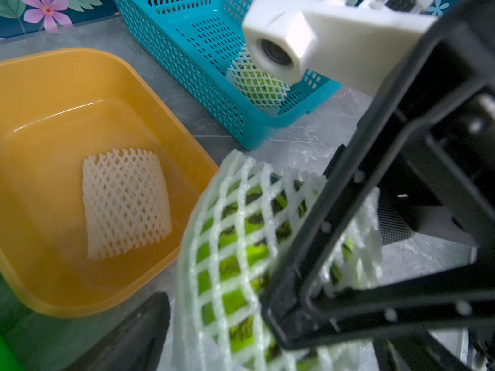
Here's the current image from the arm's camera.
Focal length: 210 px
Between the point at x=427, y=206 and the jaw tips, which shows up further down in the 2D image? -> the jaw tips
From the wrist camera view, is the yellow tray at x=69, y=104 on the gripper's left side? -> yes
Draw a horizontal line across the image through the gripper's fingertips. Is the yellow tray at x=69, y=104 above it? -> yes
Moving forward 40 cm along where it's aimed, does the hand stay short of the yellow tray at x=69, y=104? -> no
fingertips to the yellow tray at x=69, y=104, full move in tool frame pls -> left: 25.1 cm, up: 5.1 cm and forward: 21.2 cm
